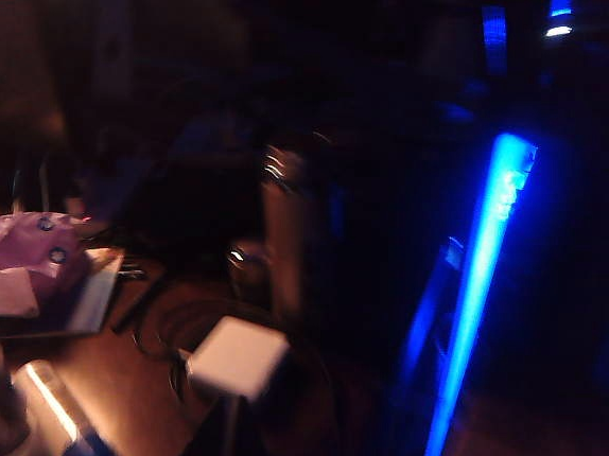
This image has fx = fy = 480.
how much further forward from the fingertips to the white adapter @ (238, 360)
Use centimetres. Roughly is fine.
Something like 27 centimetres.

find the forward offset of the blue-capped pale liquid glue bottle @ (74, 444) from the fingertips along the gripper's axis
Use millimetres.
Still 173 millimetres.

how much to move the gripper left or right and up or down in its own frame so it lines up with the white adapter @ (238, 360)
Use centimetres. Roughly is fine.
Aligning the claw with the white adapter @ (238, 360) in the tool frame takes 3 centimetres to the left and 28 centimetres down.

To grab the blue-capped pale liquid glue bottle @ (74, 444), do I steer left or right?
Going by the photo, left.

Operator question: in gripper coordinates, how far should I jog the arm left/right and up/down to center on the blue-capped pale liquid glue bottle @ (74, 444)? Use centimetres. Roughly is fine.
Go 16 centimetres to the left and 28 centimetres down.

